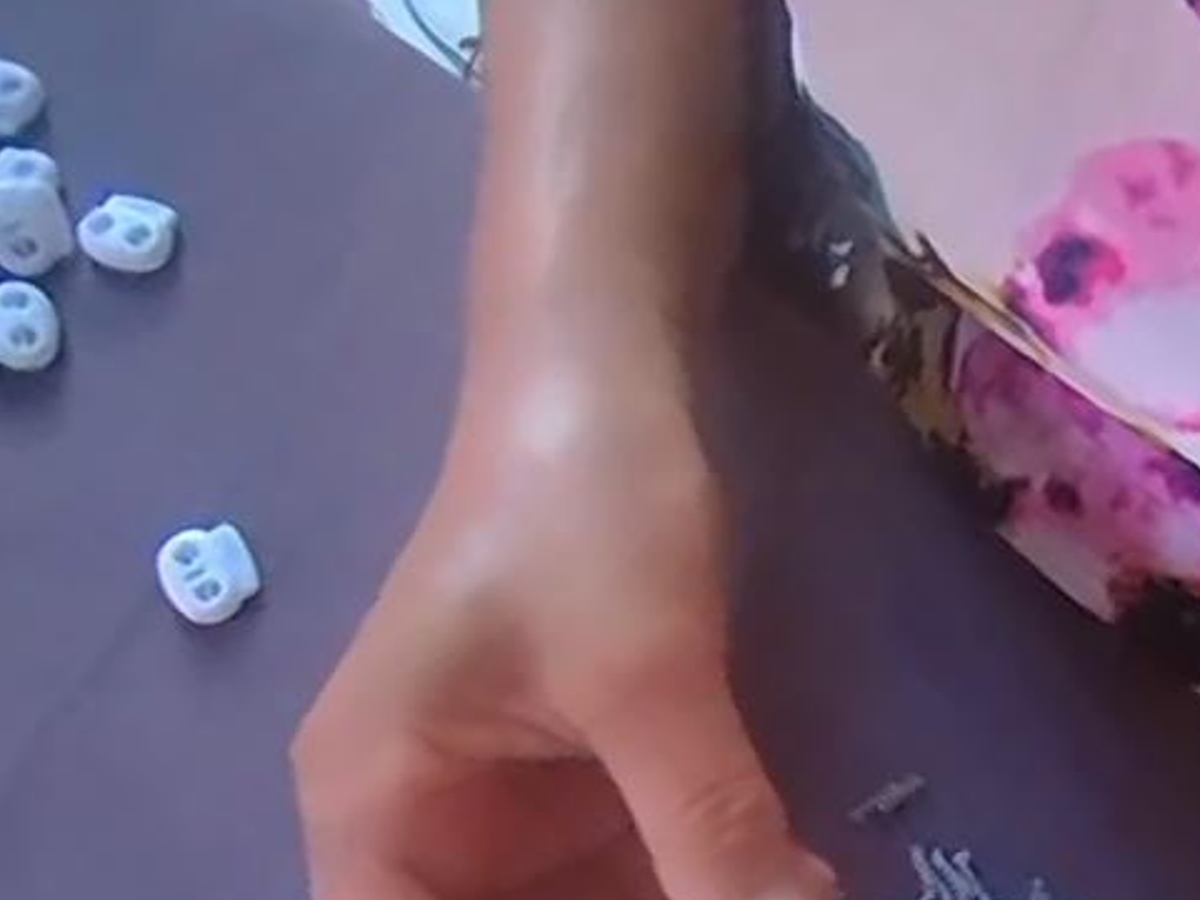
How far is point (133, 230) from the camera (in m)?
0.34
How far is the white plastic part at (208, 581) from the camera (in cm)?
31.2
